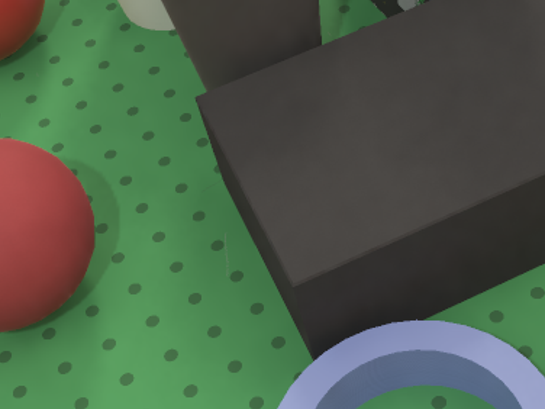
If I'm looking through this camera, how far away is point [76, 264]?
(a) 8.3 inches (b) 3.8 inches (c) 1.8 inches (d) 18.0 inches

d

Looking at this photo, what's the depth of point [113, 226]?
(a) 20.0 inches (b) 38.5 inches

a

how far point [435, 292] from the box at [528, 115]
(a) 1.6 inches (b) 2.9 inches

b

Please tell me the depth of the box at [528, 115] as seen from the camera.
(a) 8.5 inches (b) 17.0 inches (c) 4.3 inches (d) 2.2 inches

b

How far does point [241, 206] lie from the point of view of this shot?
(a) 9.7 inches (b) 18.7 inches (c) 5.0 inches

b

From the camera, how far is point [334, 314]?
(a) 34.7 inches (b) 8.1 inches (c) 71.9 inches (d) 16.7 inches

d

